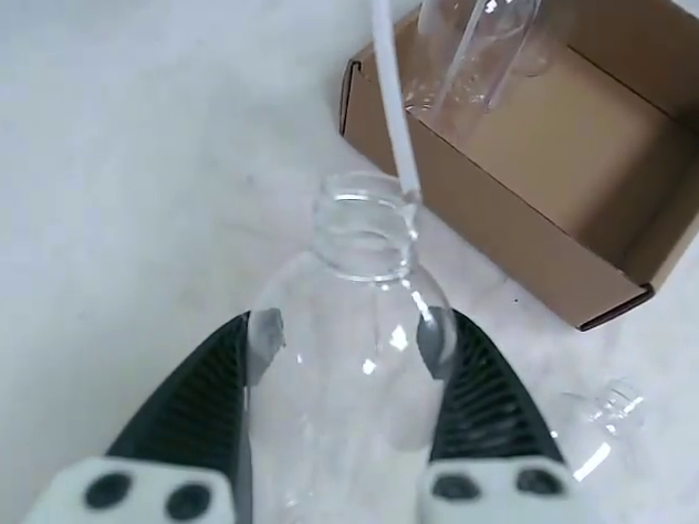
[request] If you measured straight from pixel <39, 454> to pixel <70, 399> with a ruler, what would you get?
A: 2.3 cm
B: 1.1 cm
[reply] A
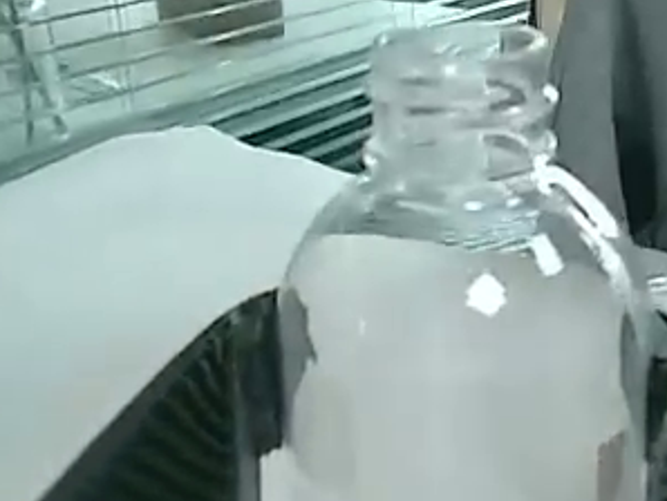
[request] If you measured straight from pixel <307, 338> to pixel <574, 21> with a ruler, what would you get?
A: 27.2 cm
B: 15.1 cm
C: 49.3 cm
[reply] C
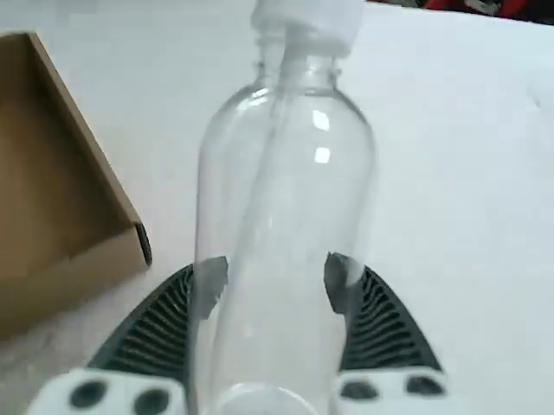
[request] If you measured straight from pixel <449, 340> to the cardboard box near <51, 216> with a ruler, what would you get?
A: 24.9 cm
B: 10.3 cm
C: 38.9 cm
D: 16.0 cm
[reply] A
